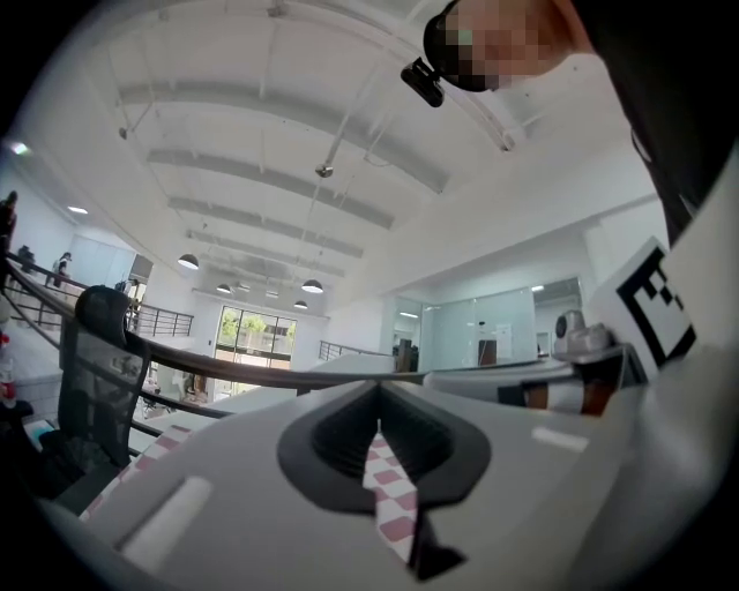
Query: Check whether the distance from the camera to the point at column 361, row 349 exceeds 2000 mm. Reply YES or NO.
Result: YES.
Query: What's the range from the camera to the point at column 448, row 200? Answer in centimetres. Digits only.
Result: 244.9
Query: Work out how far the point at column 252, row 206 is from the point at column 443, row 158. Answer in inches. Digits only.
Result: 153.4
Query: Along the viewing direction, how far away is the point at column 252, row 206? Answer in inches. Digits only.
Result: 126.0
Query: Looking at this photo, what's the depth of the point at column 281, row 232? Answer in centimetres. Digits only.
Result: 384.0
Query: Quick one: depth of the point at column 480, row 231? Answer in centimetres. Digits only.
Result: 189.0
